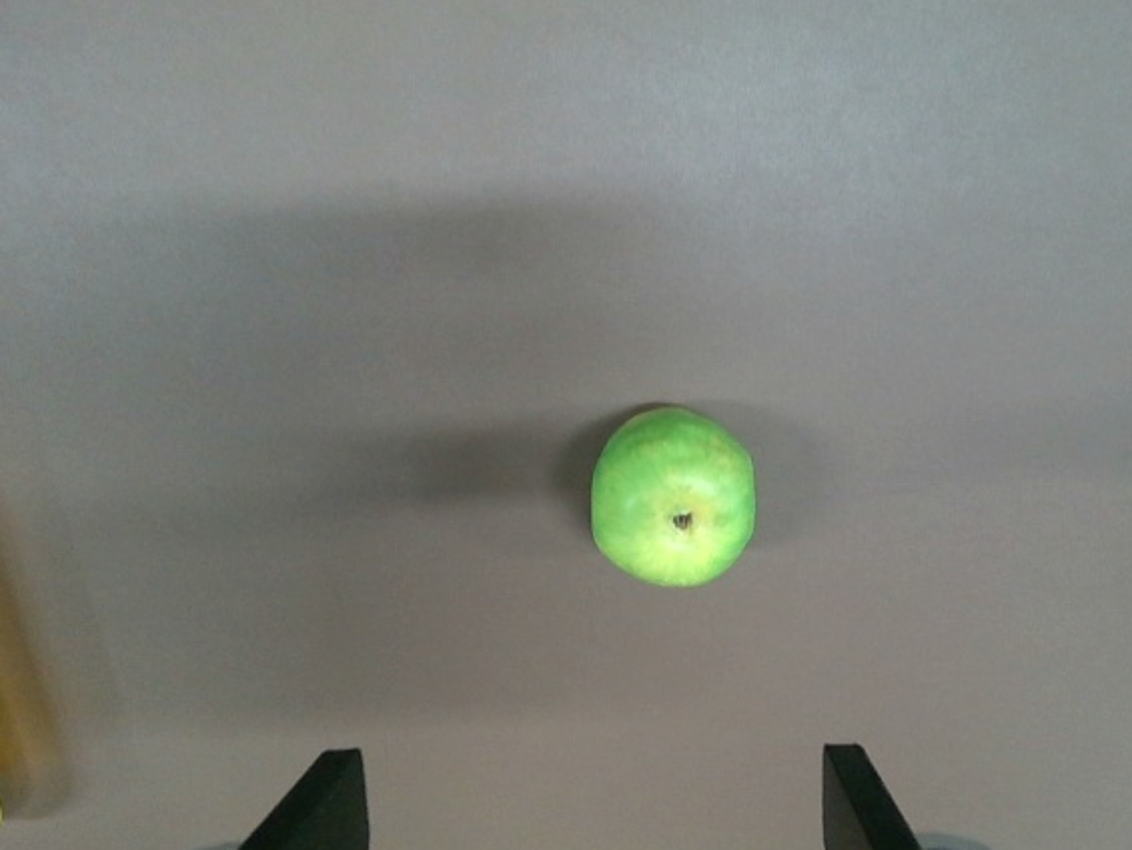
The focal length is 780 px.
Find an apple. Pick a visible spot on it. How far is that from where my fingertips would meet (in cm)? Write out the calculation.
Where the fingertips would meet: pixel (594, 760), depth ≈ 16.4 cm
Apple: pixel (674, 486), depth ≈ 32.7 cm
Ahead = object depth − fingertip depth = 32.7 − 16.4 = 16.3 cm
Right of the fingertips ≈ 2.3 cm
Down from the fingertips ≈ -5.6 cm
Distance = √(ahead² + right² + down²) = √(16.3² + 2.3² + (-5.6)²) = 17.4 cm
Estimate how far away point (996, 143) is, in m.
0.34
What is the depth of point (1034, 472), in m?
0.40
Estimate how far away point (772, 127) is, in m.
0.33
